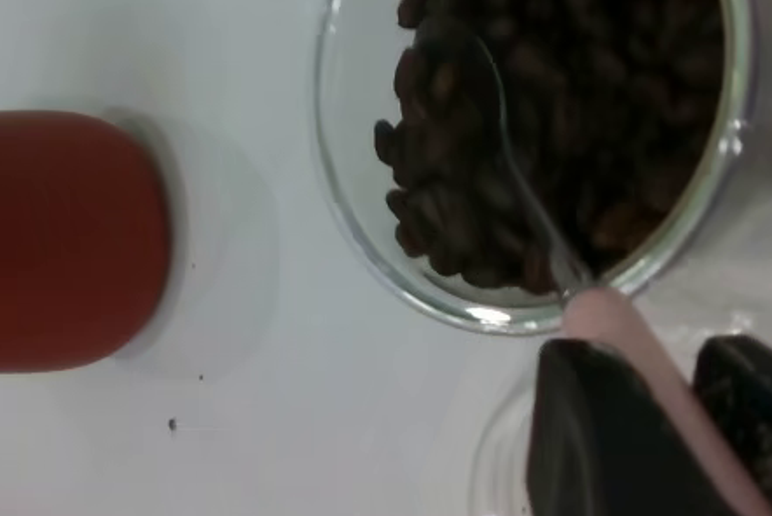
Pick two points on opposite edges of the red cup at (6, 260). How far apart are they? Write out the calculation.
True span ≈ 8.6 cm
Edges: (6, 112), (6, 371)
Apparent span = 371 - 112 = 259 px
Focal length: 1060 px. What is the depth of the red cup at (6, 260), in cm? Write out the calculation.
Depth = focal length * true span / apparent span = 1060 * 8.6 / 259 = 35.2 cm
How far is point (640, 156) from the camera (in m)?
0.16
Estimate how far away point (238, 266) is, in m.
0.34
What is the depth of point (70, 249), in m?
0.34
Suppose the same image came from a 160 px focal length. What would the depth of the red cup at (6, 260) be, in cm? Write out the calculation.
Depth = focal length * true span / apparent span = 160 * 8.6 / 259 = 5.3 cm
